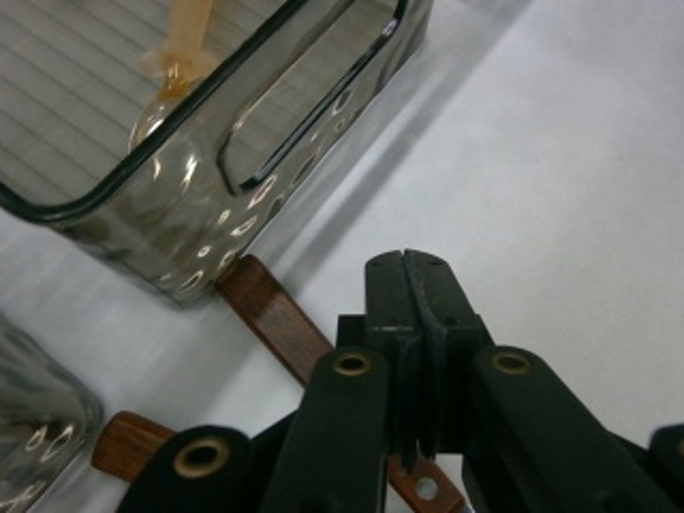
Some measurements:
> Estimate how far from the lens point (432, 201) is.
16.8 cm
> Depth reading at point (99, 289)?
15.5 cm
> How far from the camera would you say point (238, 323) is?
15.2 cm
> camera to point (3, 302) distance pls
15.3 cm
